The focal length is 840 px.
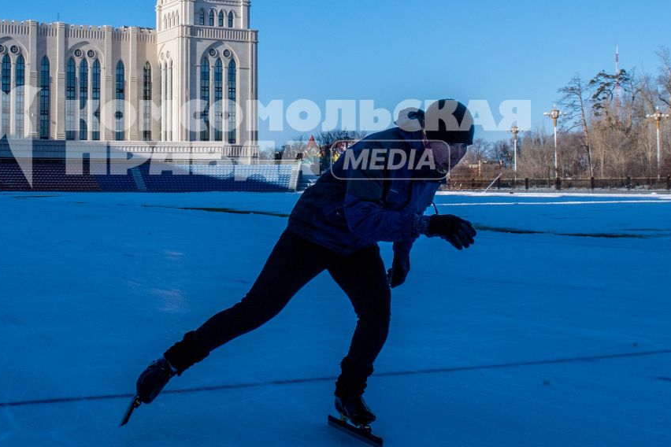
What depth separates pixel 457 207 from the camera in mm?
24340

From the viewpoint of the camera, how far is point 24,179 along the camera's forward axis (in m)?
58.7

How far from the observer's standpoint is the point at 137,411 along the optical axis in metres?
3.63

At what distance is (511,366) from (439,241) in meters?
10.6

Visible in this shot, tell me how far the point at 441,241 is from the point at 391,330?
28.8 feet

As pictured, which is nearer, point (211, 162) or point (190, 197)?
point (190, 197)

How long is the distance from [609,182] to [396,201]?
5116 centimetres

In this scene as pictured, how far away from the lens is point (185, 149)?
249ft

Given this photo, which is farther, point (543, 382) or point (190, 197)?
point (190, 197)

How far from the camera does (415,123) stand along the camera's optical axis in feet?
10.9

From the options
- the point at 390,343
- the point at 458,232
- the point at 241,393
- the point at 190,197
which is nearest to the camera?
the point at 458,232

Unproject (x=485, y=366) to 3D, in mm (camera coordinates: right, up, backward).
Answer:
(774, -742, -4676)

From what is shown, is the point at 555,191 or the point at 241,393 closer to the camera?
the point at 241,393

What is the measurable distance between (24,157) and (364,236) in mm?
71760

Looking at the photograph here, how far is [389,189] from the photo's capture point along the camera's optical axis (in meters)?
3.17

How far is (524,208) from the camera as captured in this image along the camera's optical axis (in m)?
26.8

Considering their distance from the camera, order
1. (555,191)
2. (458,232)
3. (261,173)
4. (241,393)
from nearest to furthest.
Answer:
(458,232), (241,393), (555,191), (261,173)

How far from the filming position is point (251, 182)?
6433cm

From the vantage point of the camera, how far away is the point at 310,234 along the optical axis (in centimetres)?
332

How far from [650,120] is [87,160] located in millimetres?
44774

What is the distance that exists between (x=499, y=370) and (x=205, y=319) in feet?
7.77

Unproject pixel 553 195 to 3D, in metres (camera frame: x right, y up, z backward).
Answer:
(10.32, 1.44, -42.10)

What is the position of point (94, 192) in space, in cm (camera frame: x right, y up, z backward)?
(-1474, 185, -5032)
